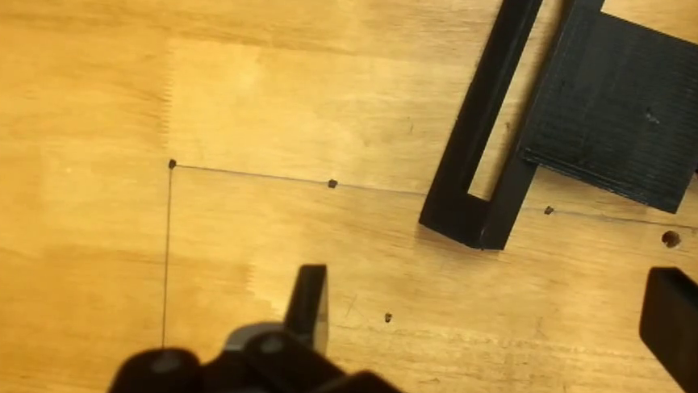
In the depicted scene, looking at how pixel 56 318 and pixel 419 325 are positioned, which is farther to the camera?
pixel 56 318

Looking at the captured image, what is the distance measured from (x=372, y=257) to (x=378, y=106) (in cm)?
9.0

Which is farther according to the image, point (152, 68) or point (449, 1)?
point (152, 68)

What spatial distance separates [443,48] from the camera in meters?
0.341

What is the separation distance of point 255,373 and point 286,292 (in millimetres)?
262

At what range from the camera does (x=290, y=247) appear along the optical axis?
365 mm

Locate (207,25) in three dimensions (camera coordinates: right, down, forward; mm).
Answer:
(-85, -103, 365)

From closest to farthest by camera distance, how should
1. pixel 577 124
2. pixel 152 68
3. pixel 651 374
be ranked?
pixel 577 124 → pixel 651 374 → pixel 152 68

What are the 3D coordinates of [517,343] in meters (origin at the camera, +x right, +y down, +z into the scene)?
(0.100, 0.087, 0.344)

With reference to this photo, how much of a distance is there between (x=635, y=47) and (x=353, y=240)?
0.605ft

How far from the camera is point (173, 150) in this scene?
37.4 centimetres

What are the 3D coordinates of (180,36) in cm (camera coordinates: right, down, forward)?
(-10.2, -9.7, 36.8)

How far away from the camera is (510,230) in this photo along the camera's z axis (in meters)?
0.318

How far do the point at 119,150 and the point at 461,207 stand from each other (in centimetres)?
21.8

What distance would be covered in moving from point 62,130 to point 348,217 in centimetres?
19.1

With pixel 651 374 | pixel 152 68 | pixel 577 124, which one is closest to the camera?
pixel 577 124

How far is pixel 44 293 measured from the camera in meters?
0.396

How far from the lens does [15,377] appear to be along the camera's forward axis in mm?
404

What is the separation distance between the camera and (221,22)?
14.31 inches

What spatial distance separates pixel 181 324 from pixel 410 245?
15.5 centimetres

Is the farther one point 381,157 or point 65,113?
point 65,113

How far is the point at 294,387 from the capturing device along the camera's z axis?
0.328 ft

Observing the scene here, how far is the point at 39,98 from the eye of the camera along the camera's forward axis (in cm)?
38.7
